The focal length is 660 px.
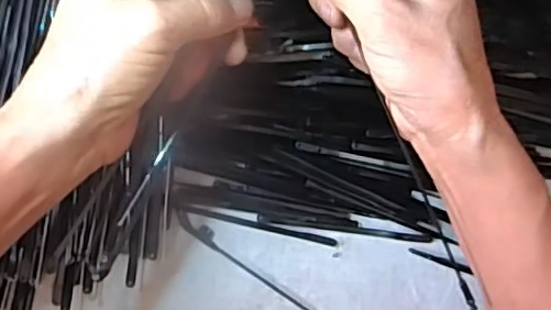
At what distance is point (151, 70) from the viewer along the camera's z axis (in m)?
0.261

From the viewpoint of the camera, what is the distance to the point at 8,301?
0.331 m

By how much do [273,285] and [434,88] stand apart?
0.141 metres

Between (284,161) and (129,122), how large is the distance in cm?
10.8

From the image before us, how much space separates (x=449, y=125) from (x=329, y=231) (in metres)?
0.105

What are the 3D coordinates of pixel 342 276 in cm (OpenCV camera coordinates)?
(3.8, 6.8, 36.3)

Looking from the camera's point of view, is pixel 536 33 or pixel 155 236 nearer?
pixel 155 236

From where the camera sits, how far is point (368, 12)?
287 millimetres

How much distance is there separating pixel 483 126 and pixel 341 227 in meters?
0.110

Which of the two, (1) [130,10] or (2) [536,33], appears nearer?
(1) [130,10]

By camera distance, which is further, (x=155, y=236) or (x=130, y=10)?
(x=155, y=236)

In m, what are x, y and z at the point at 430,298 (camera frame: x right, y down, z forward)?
(0.088, 0.082, 0.368)

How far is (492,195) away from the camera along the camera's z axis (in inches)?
11.64

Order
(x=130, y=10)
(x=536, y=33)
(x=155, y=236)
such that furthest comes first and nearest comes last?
(x=536, y=33), (x=155, y=236), (x=130, y=10)

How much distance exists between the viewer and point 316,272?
361 millimetres

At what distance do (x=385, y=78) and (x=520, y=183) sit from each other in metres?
0.075

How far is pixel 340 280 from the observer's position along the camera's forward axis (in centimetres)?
36.3

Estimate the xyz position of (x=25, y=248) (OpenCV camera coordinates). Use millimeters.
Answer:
(-128, 49, 331)

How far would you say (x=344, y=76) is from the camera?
13.74 inches

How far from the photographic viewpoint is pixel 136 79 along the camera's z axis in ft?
0.846

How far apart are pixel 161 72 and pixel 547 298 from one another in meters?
0.200

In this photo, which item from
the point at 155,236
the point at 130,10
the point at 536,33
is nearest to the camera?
the point at 130,10

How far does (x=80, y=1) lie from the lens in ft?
0.859
